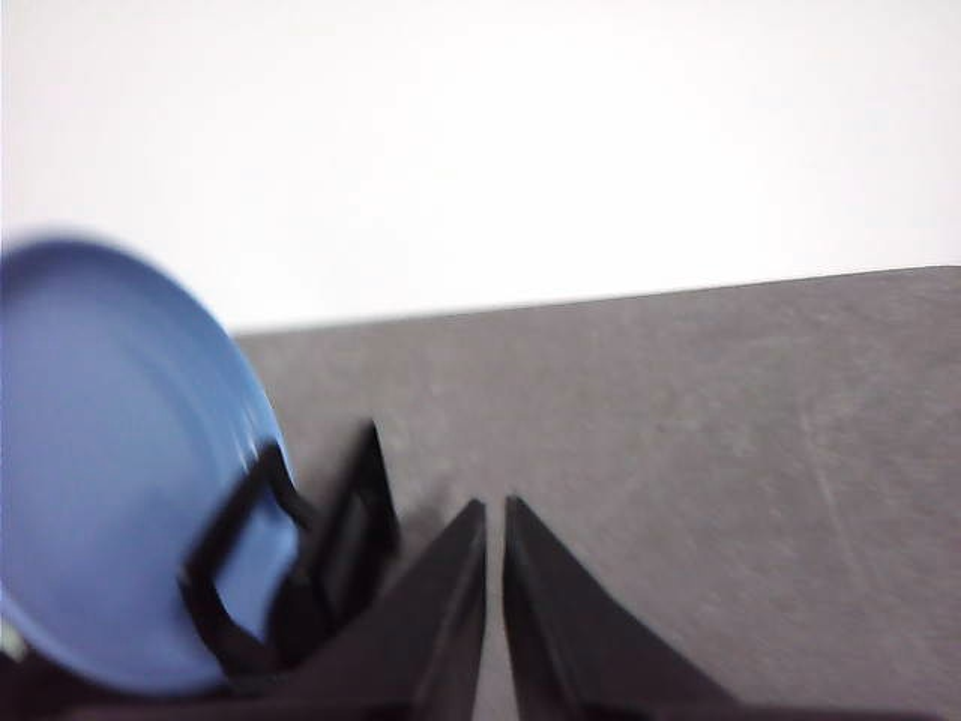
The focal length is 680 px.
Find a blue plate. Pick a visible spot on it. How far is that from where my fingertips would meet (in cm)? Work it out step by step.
Where the fingertips would meet: at (497, 521), depth ~ 12.3 cm
Blue plate: at (138, 413), depth ~ 33.0 cm
Forward = object depth - fingertip depth = 33.0 - 12.3 = 20.7 cm
Right of the fingertips ~ -17.2 cm
Down from the fingertips ~ -0.3 cm
Total distance = sqrt(forward**2 + right**2 + down**2) = sqrt(20.7**2 + (-17.2)**2 + (-0.3)**2) = 26.9 cm
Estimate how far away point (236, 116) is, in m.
0.681
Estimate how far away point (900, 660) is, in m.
0.279
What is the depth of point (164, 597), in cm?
30.5
